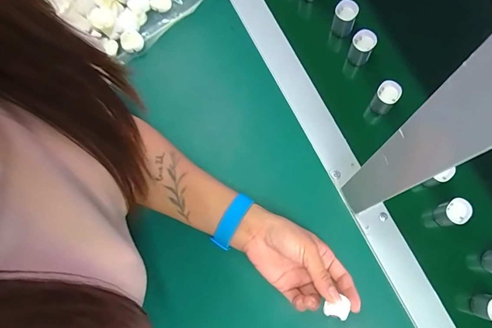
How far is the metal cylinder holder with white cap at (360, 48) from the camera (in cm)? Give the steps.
Endpoints: (370, 30), (352, 64)
Real size ≈ 5.2 cm
Apparent size = √((370 - 352)² + (64 - 30)²) = 38 px
Focal length ≈ 340 px
Distance = focal length × real size / apparent size = 340 × 5.2 / 38 = 46.5 cm
